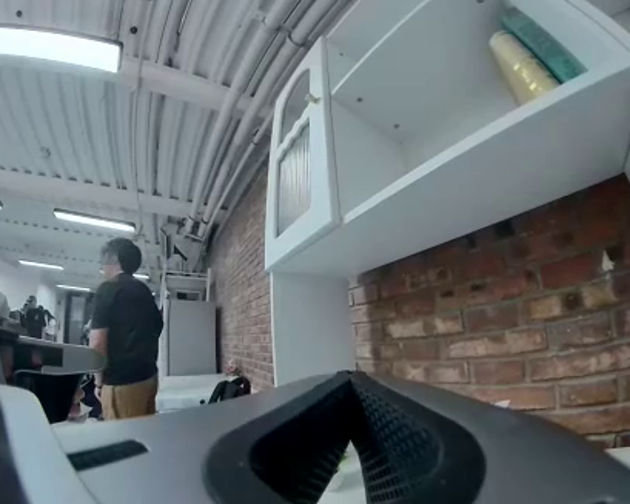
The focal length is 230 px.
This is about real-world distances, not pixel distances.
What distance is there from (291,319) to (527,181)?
0.559 meters

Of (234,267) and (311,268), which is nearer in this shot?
(311,268)

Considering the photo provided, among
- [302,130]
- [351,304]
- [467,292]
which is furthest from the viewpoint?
[351,304]

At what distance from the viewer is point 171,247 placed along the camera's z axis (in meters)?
3.731

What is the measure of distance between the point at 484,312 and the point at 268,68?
171.2 cm

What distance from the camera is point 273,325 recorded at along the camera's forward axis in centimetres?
55.1

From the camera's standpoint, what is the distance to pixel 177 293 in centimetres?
297.7

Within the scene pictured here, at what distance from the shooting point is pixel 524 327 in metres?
0.334

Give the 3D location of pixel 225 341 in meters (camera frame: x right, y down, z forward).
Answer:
(-0.968, 0.936, 2.352)

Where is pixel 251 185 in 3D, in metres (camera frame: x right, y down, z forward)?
(-0.615, -0.636, 2.215)

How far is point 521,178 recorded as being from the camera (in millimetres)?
230

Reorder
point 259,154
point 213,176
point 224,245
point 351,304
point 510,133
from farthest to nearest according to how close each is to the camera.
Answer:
point 224,245 > point 213,176 > point 259,154 > point 351,304 > point 510,133

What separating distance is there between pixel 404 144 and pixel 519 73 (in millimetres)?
378

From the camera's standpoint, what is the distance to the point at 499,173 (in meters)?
0.227

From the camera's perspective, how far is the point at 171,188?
2997 millimetres

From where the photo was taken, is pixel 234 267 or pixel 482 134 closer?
pixel 482 134

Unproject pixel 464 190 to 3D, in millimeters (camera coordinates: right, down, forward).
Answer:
(198, -86, 269)

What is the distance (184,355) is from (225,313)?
70.2 cm

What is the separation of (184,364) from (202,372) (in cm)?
22.6

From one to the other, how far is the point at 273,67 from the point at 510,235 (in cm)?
151.5

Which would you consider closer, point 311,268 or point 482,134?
point 482,134

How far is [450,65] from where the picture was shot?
0.358 meters

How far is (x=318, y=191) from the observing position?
406 mm
